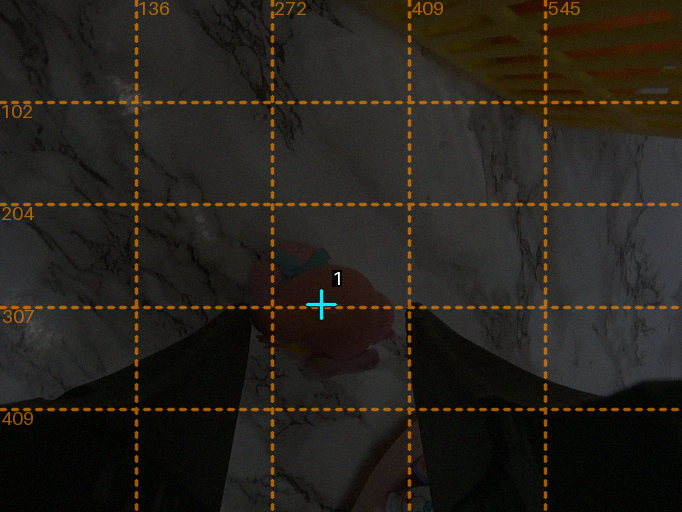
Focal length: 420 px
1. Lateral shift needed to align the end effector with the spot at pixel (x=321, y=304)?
0.002 m left
